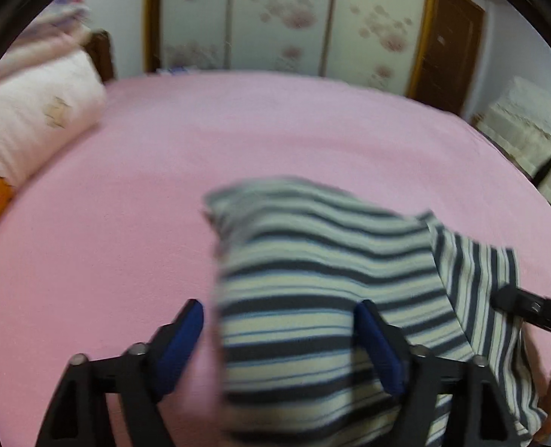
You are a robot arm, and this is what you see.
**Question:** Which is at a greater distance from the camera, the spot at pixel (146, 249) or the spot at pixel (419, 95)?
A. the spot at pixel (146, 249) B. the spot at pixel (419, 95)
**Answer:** B

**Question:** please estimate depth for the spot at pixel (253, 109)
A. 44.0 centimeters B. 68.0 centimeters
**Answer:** A

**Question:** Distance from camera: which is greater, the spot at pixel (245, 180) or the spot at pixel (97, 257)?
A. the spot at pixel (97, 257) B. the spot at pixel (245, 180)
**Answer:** B

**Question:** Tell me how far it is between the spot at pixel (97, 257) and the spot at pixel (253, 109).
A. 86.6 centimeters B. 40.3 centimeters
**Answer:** B

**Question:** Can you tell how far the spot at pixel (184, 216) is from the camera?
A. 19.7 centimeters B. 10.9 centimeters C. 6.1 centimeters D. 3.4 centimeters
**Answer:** A

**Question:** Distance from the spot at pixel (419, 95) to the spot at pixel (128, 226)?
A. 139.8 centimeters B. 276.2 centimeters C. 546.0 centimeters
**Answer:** B

